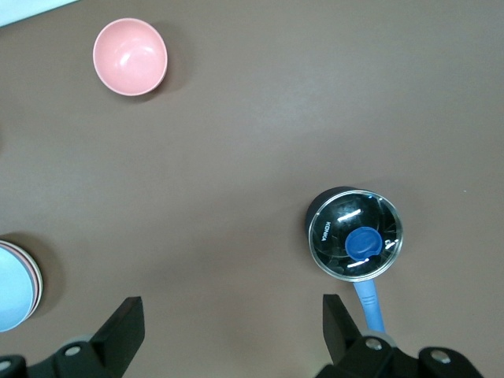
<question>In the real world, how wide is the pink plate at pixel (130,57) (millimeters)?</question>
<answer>approximately 138 millimeters</answer>
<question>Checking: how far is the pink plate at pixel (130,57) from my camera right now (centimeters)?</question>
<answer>approximately 59.5 centimeters</answer>
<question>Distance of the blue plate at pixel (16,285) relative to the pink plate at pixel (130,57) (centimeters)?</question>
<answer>approximately 52.7 centimeters</answer>
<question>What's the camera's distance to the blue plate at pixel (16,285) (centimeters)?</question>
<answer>approximately 63.1 centimeters</answer>
